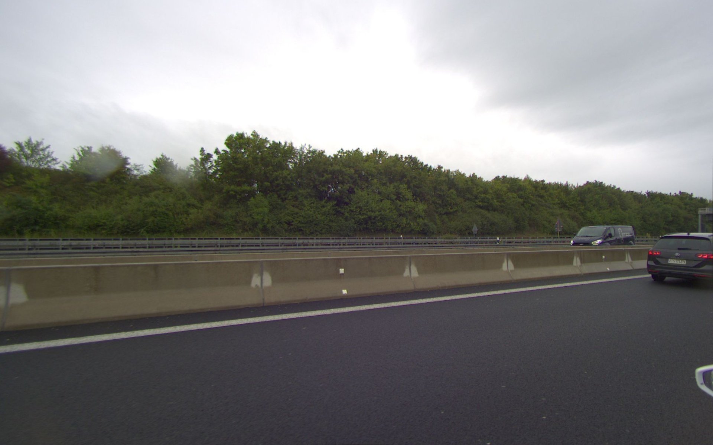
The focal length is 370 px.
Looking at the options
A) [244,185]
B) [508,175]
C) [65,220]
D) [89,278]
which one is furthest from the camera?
[508,175]

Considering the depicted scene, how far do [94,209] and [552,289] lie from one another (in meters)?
43.0

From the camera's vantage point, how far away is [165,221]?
3998 centimetres

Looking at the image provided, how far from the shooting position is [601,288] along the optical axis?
9005 millimetres

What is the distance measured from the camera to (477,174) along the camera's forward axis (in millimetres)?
75150

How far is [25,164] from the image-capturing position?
41.4m

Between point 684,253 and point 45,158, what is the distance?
181ft

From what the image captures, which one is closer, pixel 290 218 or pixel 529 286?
pixel 529 286

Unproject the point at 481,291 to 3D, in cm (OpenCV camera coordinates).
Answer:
(276, 144, 826)

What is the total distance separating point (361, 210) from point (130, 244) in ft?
106

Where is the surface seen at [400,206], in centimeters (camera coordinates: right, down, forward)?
(630, -275, 5584)

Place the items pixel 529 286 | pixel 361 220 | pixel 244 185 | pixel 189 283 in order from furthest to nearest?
1. pixel 361 220
2. pixel 244 185
3. pixel 529 286
4. pixel 189 283

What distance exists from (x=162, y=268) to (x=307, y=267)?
2560 millimetres

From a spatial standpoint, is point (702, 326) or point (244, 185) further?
point (244, 185)

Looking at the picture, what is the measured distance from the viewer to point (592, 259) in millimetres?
12886

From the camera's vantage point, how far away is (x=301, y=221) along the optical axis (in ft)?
155

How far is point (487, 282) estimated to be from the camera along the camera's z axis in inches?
380

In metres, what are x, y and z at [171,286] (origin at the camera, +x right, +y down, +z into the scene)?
(-3.10, 0.98, 6.05)

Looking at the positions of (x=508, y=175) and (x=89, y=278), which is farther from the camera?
(x=508, y=175)

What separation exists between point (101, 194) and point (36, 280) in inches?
1665

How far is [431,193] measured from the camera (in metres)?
66.3

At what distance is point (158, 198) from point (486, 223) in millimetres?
49668

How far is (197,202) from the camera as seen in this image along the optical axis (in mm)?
43753
